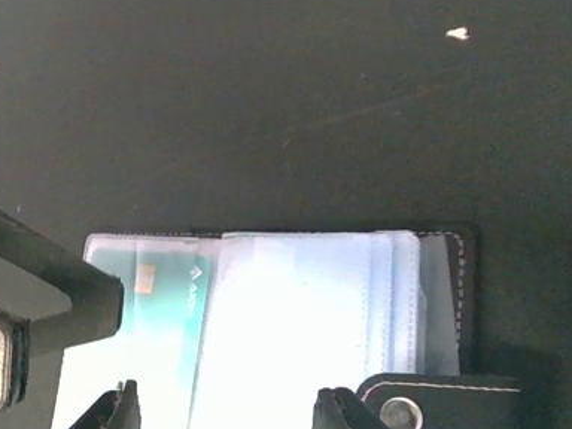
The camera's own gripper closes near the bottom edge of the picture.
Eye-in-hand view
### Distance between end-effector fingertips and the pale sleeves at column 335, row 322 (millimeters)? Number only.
82

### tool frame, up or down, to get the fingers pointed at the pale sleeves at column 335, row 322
down

